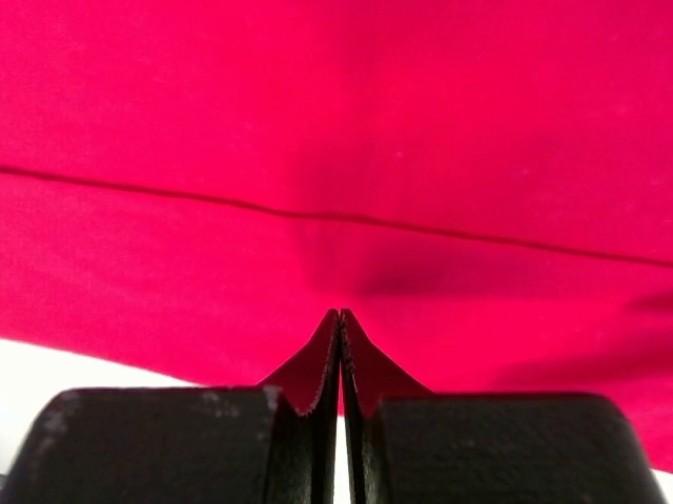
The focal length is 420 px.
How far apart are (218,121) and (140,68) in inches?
1.15

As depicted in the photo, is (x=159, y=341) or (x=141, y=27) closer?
(x=141, y=27)

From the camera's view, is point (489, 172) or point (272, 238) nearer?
point (489, 172)

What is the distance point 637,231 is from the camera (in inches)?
5.12

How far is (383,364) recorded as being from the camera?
0.09 metres

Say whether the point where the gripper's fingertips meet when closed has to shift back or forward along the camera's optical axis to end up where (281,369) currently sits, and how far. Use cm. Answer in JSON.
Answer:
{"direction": "back", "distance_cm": 5.7}

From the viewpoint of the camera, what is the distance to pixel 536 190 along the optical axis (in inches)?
5.10

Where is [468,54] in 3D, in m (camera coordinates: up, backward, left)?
(0.056, -0.113, -0.034)

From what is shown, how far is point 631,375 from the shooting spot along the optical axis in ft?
0.52

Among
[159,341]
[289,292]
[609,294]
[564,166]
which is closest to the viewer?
[564,166]

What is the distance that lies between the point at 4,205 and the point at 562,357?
24.3cm

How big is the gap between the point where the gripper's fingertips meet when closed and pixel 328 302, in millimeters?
23

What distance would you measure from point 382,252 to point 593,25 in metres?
0.09

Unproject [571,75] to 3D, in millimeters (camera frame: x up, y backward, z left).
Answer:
(50, -111, -61)

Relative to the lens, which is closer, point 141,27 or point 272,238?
point 141,27

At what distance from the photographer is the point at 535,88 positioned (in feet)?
0.38

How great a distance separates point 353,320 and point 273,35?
9.0 cm

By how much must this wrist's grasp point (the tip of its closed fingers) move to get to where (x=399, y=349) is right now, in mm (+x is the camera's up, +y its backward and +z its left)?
(-21, -29, -25)

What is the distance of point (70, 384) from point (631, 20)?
314mm

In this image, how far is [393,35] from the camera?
115 millimetres

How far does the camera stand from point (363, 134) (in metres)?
0.13

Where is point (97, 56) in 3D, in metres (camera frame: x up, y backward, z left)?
(0.066, -0.134, 0.081)

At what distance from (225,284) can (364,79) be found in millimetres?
103

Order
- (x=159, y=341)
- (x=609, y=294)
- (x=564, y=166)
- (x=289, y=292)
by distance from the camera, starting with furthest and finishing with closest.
1. (x=159, y=341)
2. (x=289, y=292)
3. (x=609, y=294)
4. (x=564, y=166)

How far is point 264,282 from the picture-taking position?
17.3 cm

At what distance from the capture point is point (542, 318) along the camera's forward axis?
15.5 cm

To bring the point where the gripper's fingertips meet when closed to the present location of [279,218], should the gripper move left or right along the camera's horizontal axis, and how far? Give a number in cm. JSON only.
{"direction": "left", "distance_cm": 2.3}
